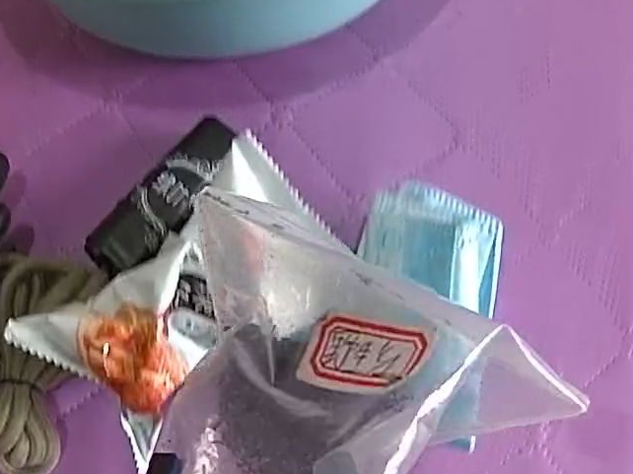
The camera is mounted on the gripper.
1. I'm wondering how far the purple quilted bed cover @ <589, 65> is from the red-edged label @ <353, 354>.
10.2 inches
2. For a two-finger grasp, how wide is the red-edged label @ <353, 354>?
0.5 inches
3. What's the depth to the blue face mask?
7.7 inches
